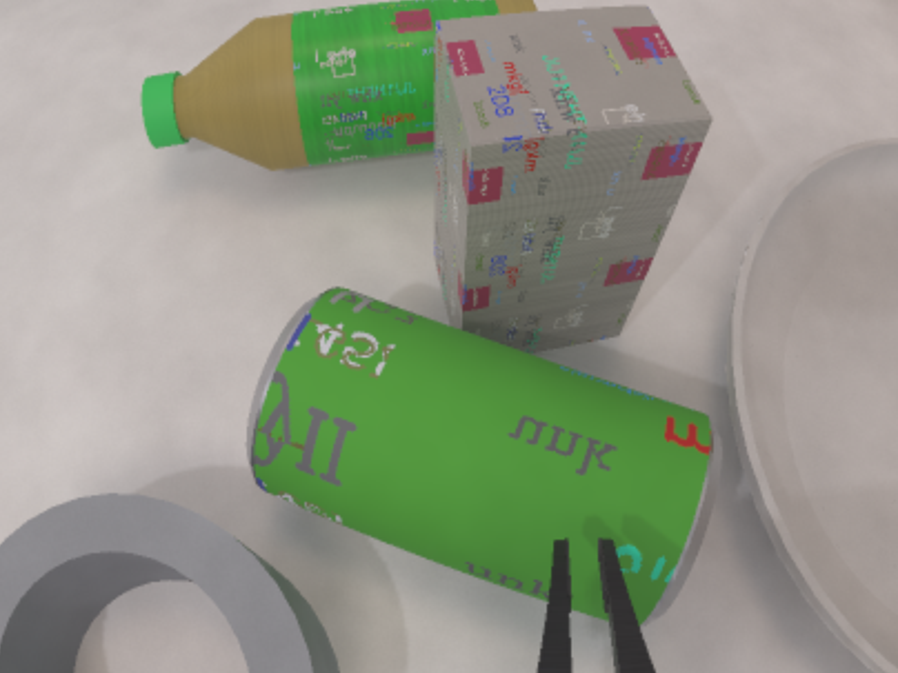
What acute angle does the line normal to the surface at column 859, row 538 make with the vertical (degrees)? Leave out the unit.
0
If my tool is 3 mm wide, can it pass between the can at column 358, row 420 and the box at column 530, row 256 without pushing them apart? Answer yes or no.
Yes
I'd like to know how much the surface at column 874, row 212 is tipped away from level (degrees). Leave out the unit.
23
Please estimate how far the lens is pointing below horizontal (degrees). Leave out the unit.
63
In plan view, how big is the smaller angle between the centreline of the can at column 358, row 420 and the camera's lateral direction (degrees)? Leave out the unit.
22
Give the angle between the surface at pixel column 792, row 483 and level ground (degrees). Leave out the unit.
21
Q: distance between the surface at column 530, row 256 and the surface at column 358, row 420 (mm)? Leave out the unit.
66
